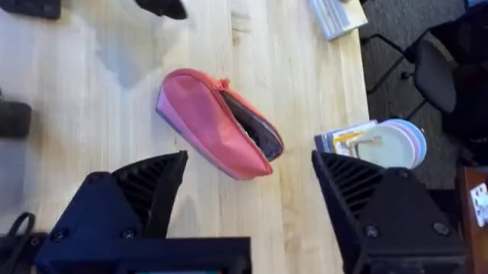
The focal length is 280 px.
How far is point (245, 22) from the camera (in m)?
0.587
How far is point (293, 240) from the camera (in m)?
0.562
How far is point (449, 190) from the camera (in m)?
1.343
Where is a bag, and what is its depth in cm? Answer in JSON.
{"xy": [214, 118], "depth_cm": 43.2}
